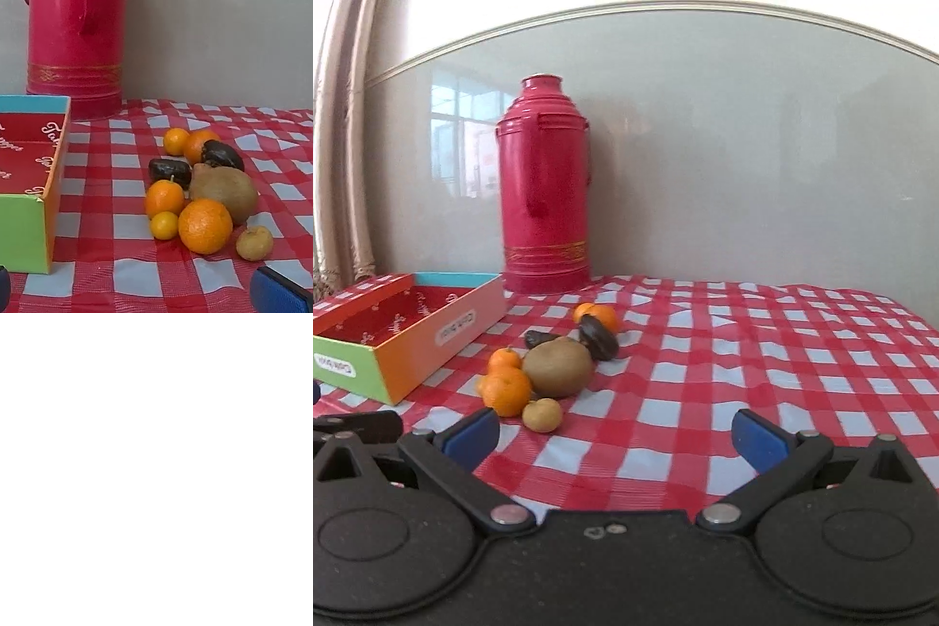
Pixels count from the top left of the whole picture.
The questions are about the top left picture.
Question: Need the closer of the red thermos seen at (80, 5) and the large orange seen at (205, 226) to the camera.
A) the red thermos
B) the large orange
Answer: B)

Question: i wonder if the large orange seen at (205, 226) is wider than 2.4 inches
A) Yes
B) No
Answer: B)

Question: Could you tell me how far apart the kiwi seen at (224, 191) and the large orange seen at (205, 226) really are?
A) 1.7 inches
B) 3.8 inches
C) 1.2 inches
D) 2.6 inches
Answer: A)

